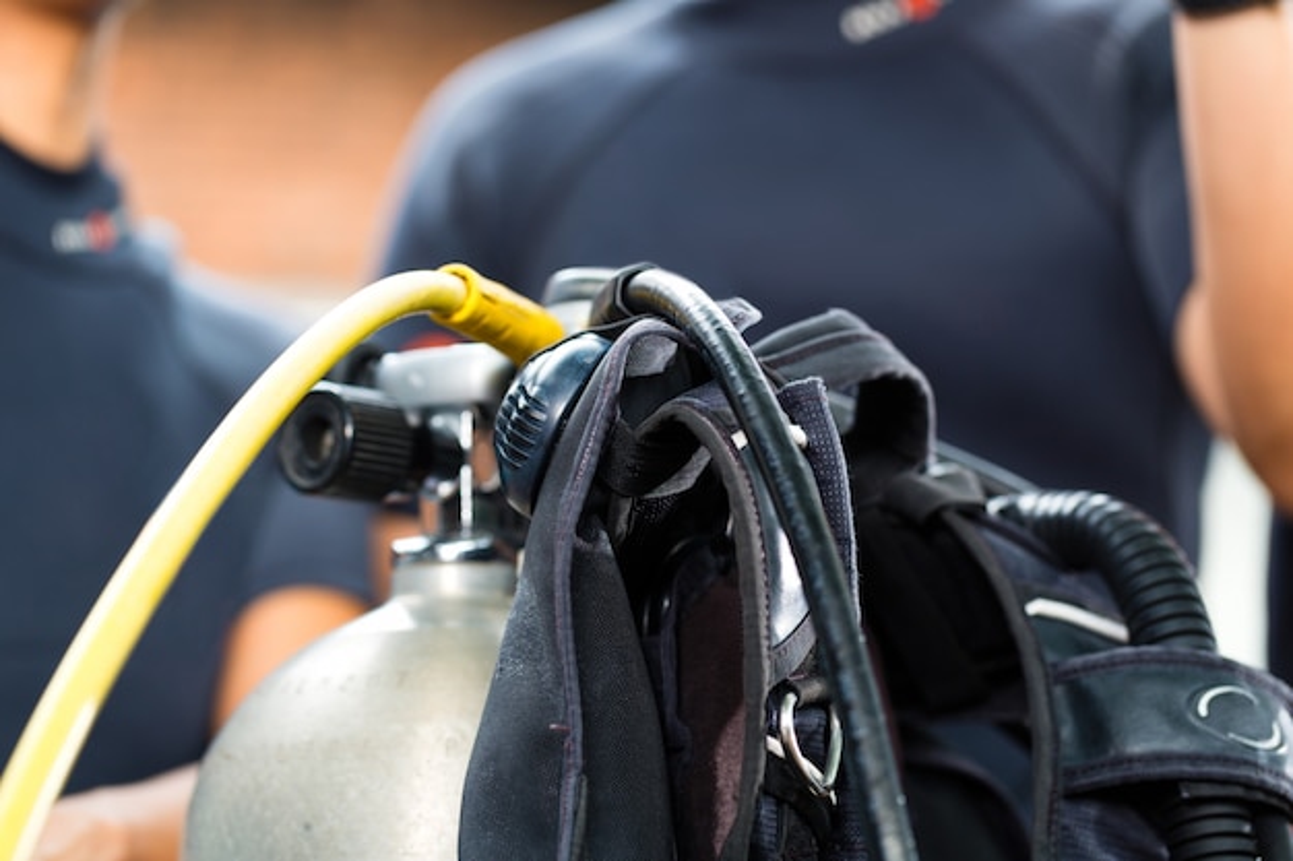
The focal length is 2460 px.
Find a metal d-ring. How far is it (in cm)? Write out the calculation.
Location: (804, 762)
Opposite edges: (785, 692), (833, 802)
Size in pixels = sqrt((833 - 785)**2 + (802 - 692)**2) = 120 px
Real size ~ 4.4 cm
Distance from the camera = focal length * real size / size in pixels = 2460 * 4.4 / 120 = 90.2 cm
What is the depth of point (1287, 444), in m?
1.353
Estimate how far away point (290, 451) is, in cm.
103.8
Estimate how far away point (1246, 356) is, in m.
1.325
